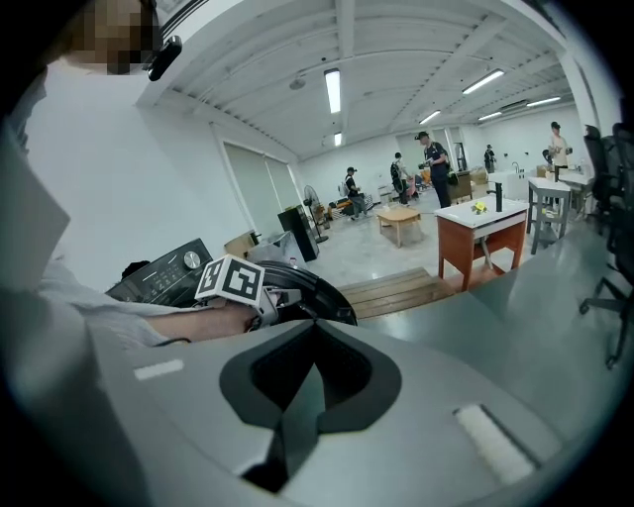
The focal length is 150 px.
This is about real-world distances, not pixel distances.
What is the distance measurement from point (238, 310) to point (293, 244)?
5.949 ft

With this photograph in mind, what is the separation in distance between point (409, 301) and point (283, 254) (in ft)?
4.264

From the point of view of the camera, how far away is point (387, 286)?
51.97 inches

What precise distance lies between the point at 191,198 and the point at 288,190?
3.575m

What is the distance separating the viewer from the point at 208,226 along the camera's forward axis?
136.5 centimetres

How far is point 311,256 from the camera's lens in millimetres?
2863

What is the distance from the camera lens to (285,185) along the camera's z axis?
437.5 cm

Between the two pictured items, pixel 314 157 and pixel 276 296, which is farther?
pixel 314 157

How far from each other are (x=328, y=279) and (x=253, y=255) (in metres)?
1.051

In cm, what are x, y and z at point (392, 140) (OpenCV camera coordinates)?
(282.7, -407.6, 457.7)

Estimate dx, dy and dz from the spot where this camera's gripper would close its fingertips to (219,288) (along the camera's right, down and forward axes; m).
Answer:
(-0.124, 0.001, 0.069)

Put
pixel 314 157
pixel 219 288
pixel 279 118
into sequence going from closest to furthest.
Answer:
pixel 219 288 < pixel 279 118 < pixel 314 157

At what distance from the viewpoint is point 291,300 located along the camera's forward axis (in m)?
0.286

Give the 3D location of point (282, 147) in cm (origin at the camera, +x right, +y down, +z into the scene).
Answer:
(-106.8, -309.5, 401.5)

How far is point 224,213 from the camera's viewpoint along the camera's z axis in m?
1.629

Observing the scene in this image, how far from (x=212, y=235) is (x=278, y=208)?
223.9 cm

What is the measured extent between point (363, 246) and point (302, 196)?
369.4 cm

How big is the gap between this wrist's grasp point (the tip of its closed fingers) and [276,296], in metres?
0.173

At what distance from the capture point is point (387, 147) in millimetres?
4697

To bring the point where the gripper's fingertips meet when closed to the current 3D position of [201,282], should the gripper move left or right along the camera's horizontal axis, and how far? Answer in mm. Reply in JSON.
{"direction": "left", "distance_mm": 180}

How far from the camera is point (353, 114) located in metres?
3.015

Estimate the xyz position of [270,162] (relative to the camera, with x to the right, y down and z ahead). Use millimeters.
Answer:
(-1280, -2333, 3678)

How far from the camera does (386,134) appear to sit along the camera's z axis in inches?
178.65

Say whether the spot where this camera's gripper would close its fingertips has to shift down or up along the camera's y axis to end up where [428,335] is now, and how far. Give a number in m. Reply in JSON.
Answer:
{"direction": "down", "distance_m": 0.416}

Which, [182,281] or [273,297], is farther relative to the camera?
[182,281]

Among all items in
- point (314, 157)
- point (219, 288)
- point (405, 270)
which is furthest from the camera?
point (314, 157)

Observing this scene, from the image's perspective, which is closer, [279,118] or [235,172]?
[235,172]
